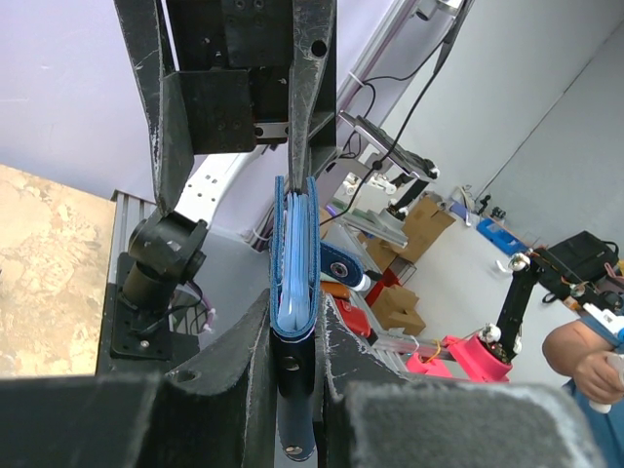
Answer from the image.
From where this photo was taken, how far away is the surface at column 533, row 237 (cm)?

258.7

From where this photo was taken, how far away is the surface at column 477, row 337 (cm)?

90.5

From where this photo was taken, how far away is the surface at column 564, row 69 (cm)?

256.1

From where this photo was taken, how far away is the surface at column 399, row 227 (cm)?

160.5

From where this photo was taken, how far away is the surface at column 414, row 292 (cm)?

294.7

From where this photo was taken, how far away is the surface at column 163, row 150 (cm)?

17.9

